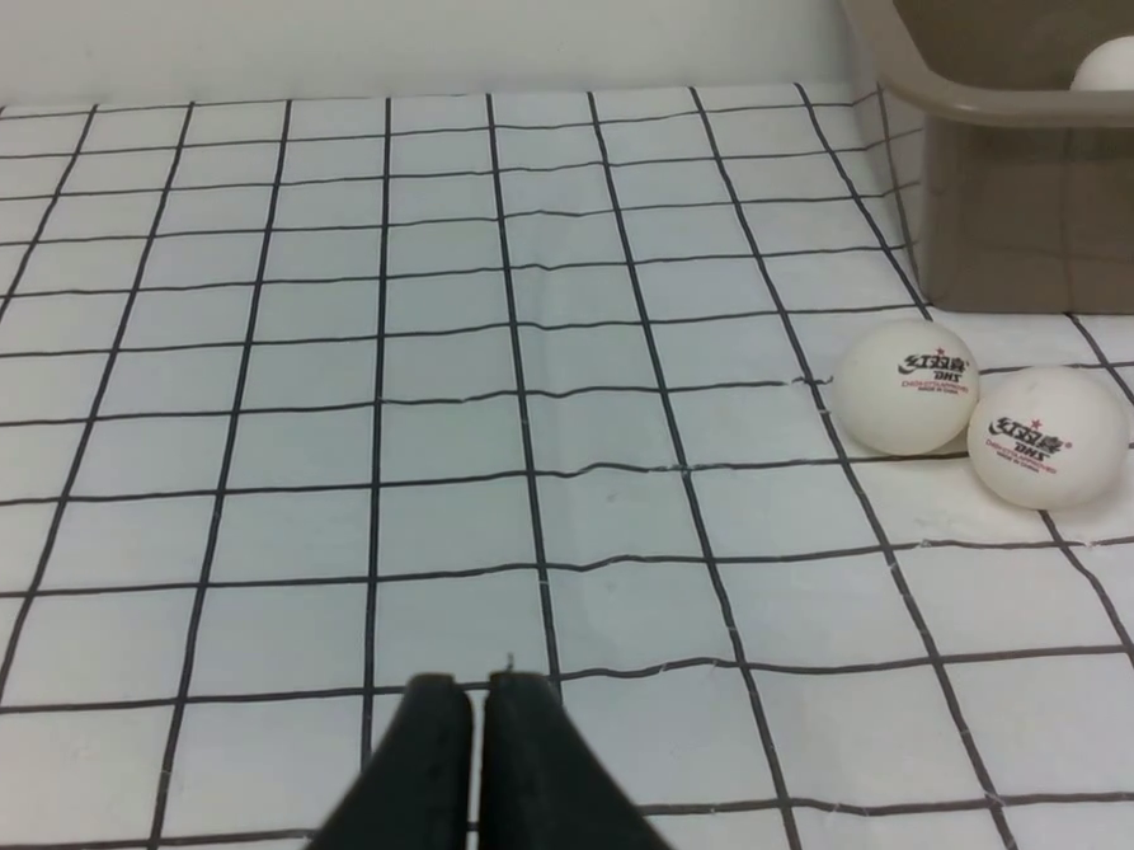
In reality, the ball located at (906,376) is 0.038 meters wide.
